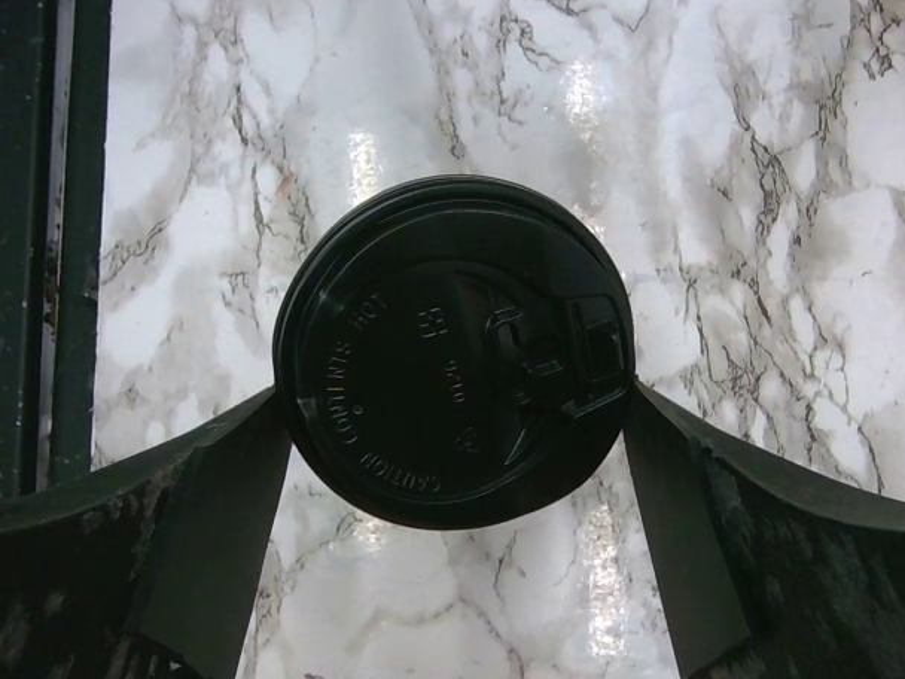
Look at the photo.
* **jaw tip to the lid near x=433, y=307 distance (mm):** 29
